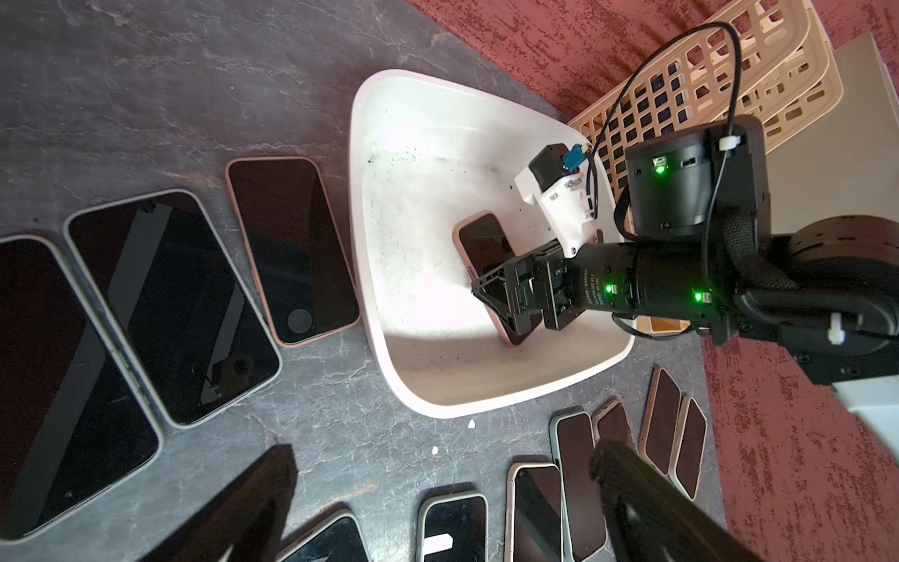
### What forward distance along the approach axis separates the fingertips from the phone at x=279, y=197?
I'd say 20.5 centimetres.

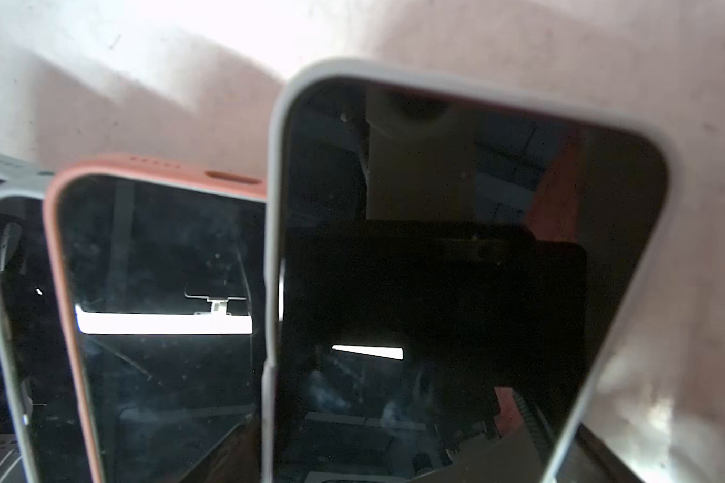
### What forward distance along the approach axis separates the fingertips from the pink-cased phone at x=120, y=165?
I'd say 1.5 centimetres.

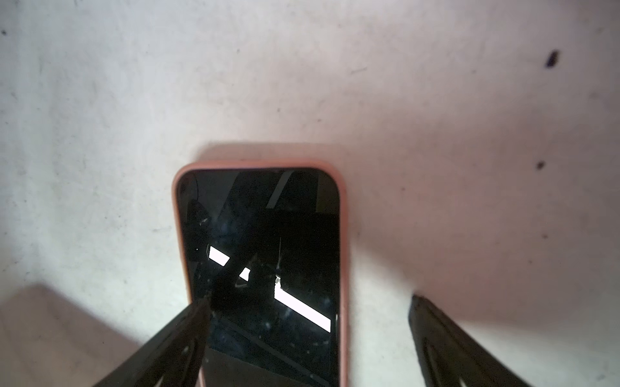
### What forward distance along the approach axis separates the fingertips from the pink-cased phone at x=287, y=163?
I'd say 2.3 centimetres.

